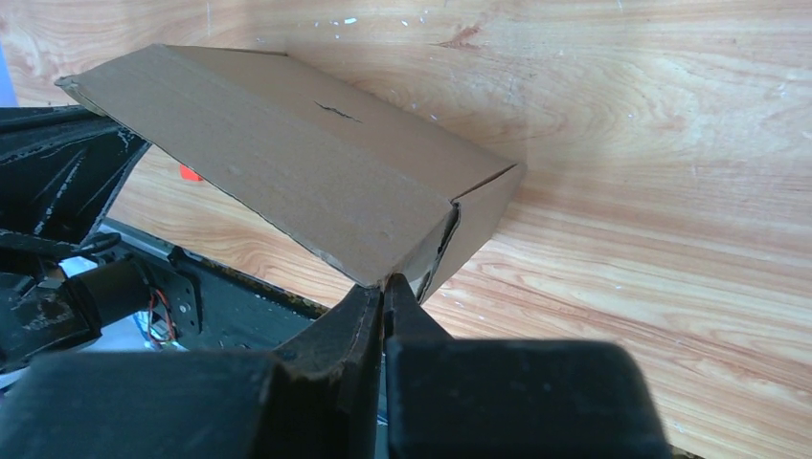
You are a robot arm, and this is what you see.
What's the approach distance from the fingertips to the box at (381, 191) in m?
About 0.024 meters.
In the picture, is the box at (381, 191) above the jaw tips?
Yes.
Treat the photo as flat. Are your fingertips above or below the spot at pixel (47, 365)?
Above.
